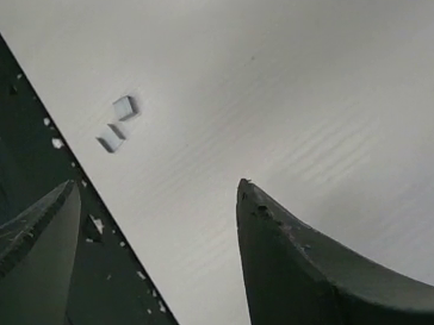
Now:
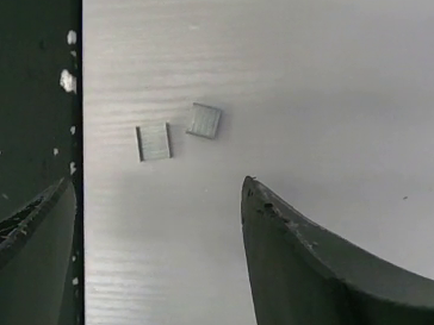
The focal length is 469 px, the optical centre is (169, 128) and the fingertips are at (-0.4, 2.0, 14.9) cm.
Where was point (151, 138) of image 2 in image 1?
[109, 138]
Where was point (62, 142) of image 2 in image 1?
[71, 174]
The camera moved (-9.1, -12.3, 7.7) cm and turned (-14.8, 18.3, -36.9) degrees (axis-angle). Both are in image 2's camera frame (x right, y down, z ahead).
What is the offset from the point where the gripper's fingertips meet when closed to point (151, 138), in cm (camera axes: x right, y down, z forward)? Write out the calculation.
Same point in image 1: (109, 138)
Lens distortion: small
Without the rotation = (109, 138) rotated by (14.8, -18.3, 36.9) degrees = (-2, -78)
Disparity in y = -78 − 138 = -216 px
Pixels from centre = -78 − 128 = -206 px
Depth = (focal length × move down − pixels from centre × move ahead) ÷ disparity = (469 × (-12.3) − (-206) × 7.7) ÷ (-216) = (-5768.7 − (-1586.2)) ÷ (-216) = -4182.5 ÷ (-216) = 19.4 cm
Right of the camera = (x − centre x) × depth ÷ focal length = (151 − 169) × 19.4 ÷ 469 = -0.7 cm
Down from the camera = (y − centre y) × depth ÷ focal length = (138 − 128) × 19.4 ÷ 469 = 0.4 cm
From the fingertips = (right, down, depth) − fingertips = (-0.7, 0.4, 19.4) − (-0.4, 2.0, 14.9) = (-0.3, -1.6, 4.5) cm
Is that point where the fingertips would close? no
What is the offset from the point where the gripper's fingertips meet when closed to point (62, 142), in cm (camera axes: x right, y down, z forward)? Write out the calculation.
Same point in image 1: (71, 174)
Lens distortion: small
Without the rotation = (71, 174) rotated by (14.8, -18.3, 36.9) degrees = (-66, -75)
Disparity in y = -75 − 142 = -217 px
Pixels from centre = -75 − 128 = -203 px
Depth = (focal length × move down − pixels from centre × move ahead) ÷ disparity = (469 × (-12.3) − (-203) × 7.7) ÷ (-217) = (-5768.7 − (-1563.1)) ÷ (-217) = -4205.6 ÷ (-217) = 19.4 cm
Right of the camera = (x − centre x) × depth ÷ focal length = (62 − 169) × 19.4 ÷ 469 = -4.4 cm
Down from the camera = (y − centre y) × depth ÷ focal length = (142 − 128) × 19.4 ÷ 469 = 0.6 cm
From the fingertips = (right, down, depth) − fingertips = (-4.4, 0.6, 19.4) − (-0.4, 2.0, 14.9) = (-4.0, -1.4, 4.5) cm
Is that point where the fingertips would close? no
